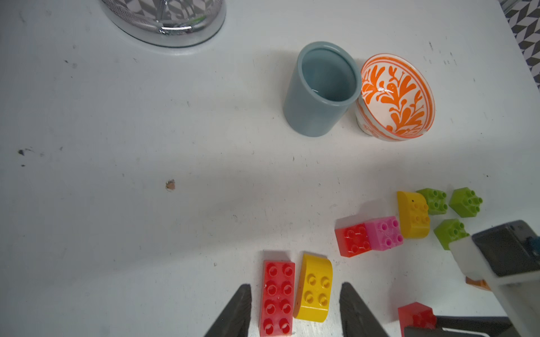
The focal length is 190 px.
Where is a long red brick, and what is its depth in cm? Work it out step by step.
Position in the image: (276, 298)
Endpoints: (262, 298), (294, 300)
Apparent size = √((294 − 262)² + (300 − 298)²) = 32 px
Physical size ≈ 3.3 cm
Depth = focal length × physical size / apparent size = 190 × 3.3 / 32 = 19.6 cm
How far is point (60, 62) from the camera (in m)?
0.213
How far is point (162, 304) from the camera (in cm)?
18.3
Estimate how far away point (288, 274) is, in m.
0.198
